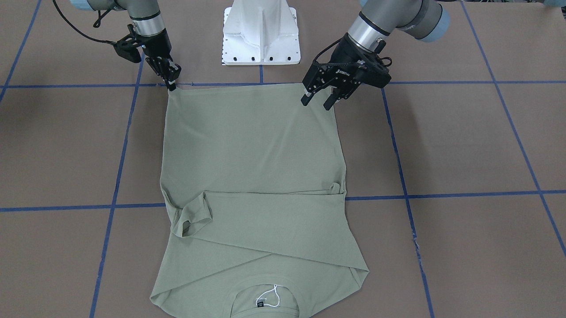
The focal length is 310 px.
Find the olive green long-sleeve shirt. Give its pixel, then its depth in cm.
(253, 188), 84.3 cm
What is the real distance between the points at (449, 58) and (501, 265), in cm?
70.3
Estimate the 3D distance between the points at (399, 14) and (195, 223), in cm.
66.0
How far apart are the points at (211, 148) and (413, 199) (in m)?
0.593
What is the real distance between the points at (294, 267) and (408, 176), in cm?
42.2
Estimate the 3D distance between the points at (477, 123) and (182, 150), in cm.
92.0
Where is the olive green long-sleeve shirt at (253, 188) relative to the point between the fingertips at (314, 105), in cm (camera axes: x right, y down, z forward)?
-15.7, 21.1, 10.2
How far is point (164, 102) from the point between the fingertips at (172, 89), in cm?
4.6
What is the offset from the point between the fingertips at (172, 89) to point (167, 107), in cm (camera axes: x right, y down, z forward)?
-1.2, 5.4, -0.4
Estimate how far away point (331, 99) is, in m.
0.738
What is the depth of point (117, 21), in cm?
108.5
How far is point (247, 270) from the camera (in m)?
0.756
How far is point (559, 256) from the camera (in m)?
0.810
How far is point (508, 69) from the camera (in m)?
1.075
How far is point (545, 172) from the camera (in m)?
0.920
